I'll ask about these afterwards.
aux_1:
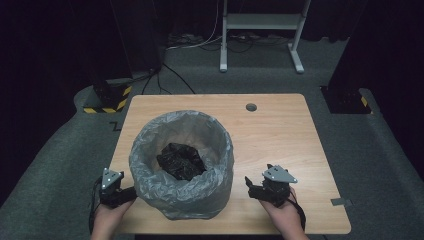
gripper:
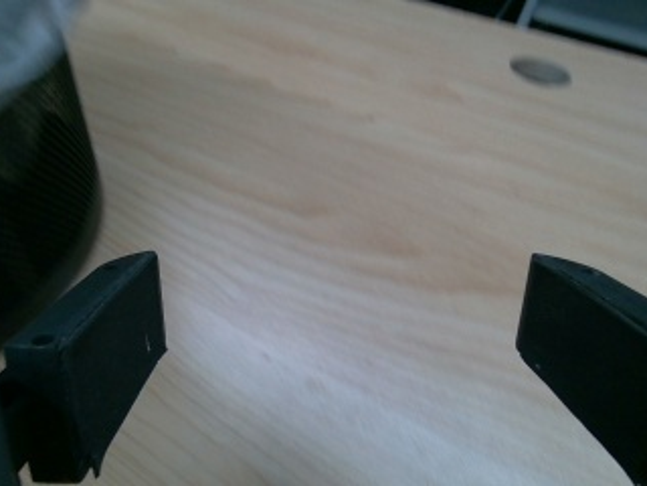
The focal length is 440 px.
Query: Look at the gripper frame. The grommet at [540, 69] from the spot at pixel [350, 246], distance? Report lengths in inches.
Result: 10.7 inches.
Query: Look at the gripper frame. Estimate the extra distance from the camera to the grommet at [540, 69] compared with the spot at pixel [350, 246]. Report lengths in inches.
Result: 6.2 inches.
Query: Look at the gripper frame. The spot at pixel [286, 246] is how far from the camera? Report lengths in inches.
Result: 8.4 inches.
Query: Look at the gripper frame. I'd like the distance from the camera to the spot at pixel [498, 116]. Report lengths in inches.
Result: 12.4 inches.
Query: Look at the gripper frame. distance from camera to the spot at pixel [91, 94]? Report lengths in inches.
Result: 11.2 inches.
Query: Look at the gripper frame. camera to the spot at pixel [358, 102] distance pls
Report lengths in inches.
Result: 12.2 inches.
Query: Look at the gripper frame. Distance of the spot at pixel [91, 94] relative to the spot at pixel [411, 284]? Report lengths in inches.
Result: 9.5 inches.
